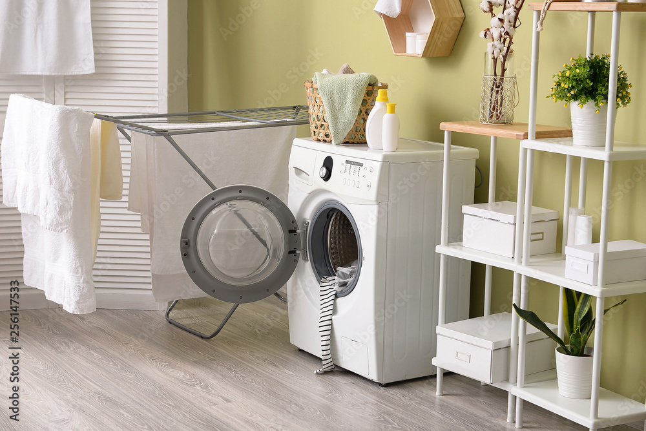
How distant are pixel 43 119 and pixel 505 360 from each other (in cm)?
187

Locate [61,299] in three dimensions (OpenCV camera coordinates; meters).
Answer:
(-0.98, 0.31, 5.15)

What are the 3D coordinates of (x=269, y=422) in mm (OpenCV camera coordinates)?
(-170, 653, 4360)

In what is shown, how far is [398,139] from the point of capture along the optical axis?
5.47m

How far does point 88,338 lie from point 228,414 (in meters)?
1.49

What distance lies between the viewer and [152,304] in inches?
260

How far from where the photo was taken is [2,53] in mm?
6107

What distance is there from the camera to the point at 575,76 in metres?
3.81

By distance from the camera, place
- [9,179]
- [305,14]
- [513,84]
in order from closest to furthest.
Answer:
[513,84]
[9,179]
[305,14]

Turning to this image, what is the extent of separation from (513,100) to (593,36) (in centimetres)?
43

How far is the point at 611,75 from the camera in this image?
11.8ft

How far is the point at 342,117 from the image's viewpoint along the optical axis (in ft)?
16.5

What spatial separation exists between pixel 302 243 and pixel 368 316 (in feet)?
2.05

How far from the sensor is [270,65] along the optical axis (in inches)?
281

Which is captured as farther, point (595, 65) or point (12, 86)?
point (12, 86)

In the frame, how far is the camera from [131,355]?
215 inches

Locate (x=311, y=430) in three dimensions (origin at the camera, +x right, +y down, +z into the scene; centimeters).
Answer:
(-3, 66, 426)

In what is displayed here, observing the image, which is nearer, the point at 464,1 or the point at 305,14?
the point at 464,1

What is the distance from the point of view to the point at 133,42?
6398 millimetres

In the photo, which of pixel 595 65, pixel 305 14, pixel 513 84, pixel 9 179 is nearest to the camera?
pixel 595 65

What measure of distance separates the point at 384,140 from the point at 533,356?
906mm

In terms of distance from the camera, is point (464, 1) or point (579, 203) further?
point (464, 1)

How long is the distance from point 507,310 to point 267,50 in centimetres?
257
